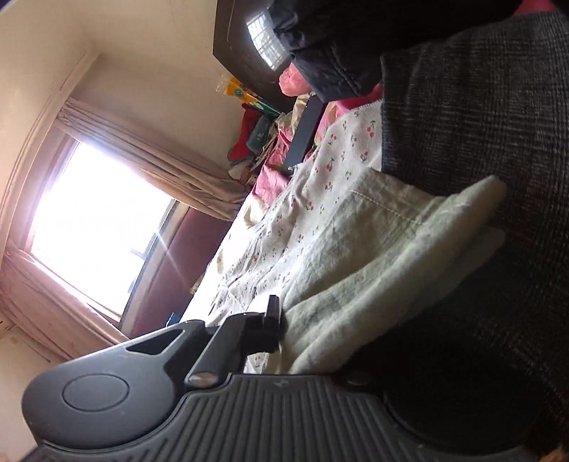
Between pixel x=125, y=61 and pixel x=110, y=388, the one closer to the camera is pixel x=110, y=388.
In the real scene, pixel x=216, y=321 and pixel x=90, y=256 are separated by 2.41 m, point to point.
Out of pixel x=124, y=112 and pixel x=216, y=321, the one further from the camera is pixel x=124, y=112.
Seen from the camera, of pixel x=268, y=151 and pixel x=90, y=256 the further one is pixel x=90, y=256.
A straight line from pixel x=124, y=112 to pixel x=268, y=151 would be 1.58 m long.
